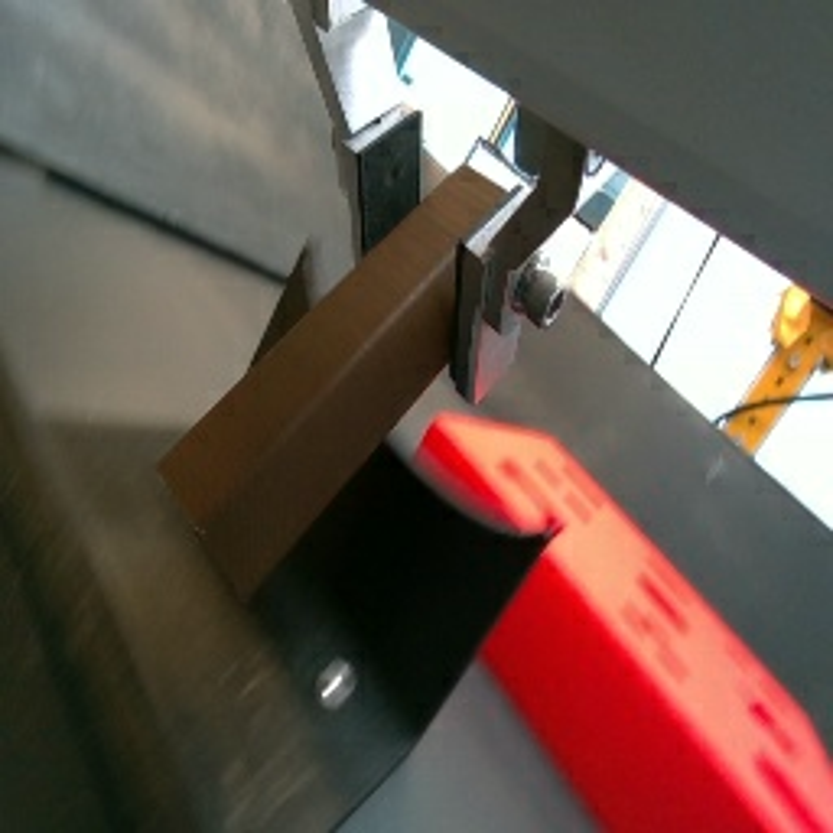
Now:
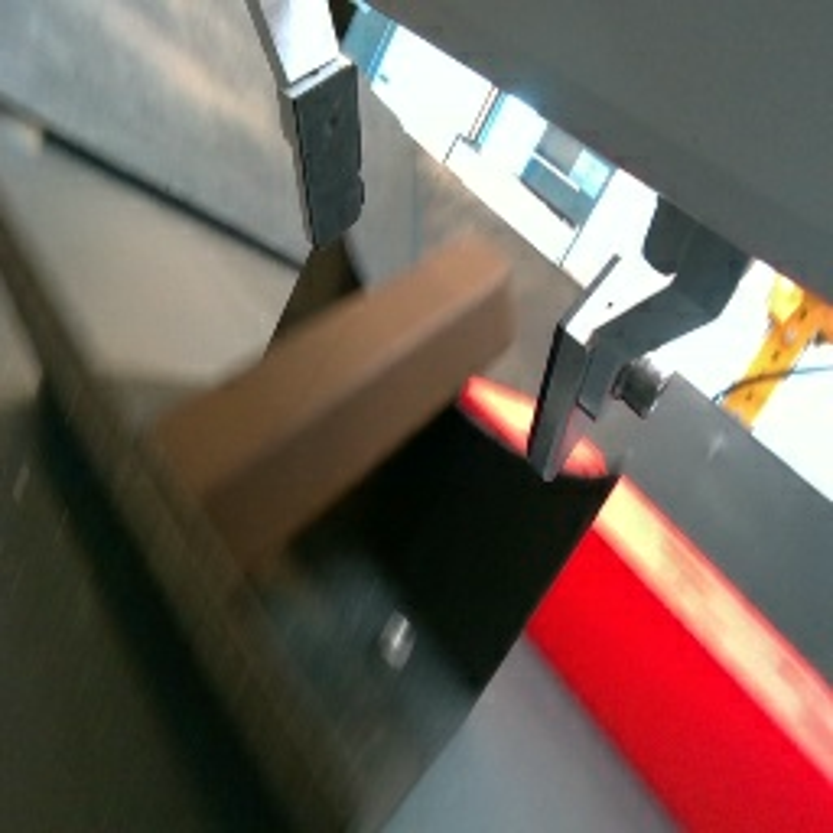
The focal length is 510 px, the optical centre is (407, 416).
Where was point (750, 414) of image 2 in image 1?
[752, 440]
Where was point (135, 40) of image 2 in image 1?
[136, 77]
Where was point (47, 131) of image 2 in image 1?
[50, 171]
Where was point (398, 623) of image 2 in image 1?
[339, 667]
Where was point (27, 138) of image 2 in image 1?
[31, 179]
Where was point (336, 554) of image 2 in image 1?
[289, 595]
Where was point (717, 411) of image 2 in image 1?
[718, 434]
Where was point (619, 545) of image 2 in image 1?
[578, 586]
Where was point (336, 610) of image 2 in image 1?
[280, 652]
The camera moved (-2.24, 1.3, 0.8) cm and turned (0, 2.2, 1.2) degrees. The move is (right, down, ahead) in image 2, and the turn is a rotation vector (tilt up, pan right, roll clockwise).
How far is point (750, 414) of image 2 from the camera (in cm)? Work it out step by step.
Same point in image 1: (752, 440)
Lens distortion: small
Corrected for the turn = (752, 440) rotated by (0, -2.2, -1.2) degrees = (725, 433)
Disparity in x = 725 - 750 = -25 px
Pixels from centre = 725 - 407 = 318 px
Depth = (focal length * move right - pixels from centre * move ahead) / disparity = (510 * (-2.24) - 318 * 0.8) / (-25) = (-1142.4 - 254.4) / (-25) = -1396.8 / (-25) = 55.9 cm
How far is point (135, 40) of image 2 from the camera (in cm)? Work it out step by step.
Same point in image 1: (136, 77)
Lens distortion: small, but non-square pixels can throw off triangulation
Depth ≈ 30.4 cm
